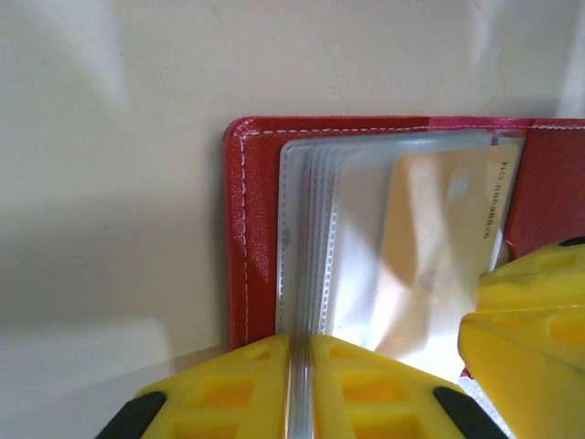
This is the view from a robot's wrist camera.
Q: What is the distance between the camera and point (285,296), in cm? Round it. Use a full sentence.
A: Point (285,296) sits 9 cm from the camera.
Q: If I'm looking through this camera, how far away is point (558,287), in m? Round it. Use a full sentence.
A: Along the camera's viewing axis, point (558,287) is 0.10 m out.
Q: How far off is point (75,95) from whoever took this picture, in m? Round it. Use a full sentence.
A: Along the camera's viewing axis, point (75,95) is 0.06 m out.
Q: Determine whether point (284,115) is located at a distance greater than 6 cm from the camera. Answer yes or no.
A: Yes
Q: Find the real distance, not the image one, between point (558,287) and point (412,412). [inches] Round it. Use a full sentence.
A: A straight line from point (558,287) to point (412,412) would be 3 in long.
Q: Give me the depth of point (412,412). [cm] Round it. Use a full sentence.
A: From the lens, point (412,412) is about 6 cm away.
